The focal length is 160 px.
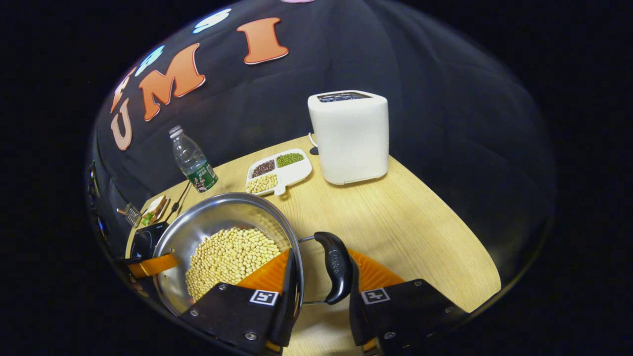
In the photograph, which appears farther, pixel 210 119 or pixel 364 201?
pixel 210 119

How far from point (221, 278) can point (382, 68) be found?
81.7 cm

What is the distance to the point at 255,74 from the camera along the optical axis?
1.267 feet

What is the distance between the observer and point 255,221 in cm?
21.5

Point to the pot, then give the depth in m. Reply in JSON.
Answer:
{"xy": [217, 212], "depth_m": 0.218}

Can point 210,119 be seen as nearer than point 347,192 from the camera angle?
No

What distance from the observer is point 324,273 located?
0.522 ft

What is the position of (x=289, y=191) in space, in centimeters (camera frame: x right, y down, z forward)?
(-5.2, 2.1, 29.3)

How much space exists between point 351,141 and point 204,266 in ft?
1.030

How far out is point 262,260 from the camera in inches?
6.85

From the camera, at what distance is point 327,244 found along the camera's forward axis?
12.7 cm

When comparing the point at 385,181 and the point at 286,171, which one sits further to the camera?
the point at 286,171

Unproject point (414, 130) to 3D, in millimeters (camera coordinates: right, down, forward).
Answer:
(423, -254, 565)

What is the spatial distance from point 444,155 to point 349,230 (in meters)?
0.585

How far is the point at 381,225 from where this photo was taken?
196mm

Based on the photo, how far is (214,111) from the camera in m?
0.420

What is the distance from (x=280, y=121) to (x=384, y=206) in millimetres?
471

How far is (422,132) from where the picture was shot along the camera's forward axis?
1.749ft
